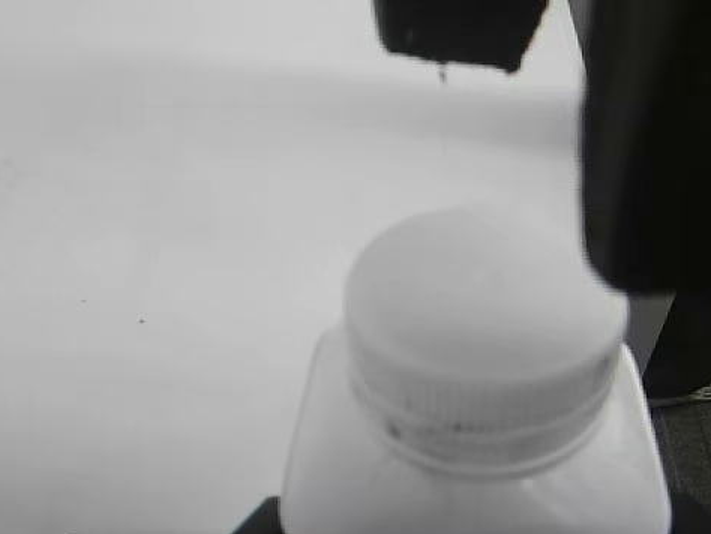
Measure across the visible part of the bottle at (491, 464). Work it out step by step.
Real size ~ 5.5 cm
Endpoints: (287, 464), (660, 464)
Apparent size = 660 - 287 = 373 px
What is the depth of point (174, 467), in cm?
21.2
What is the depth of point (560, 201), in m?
0.331
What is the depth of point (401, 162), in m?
0.339
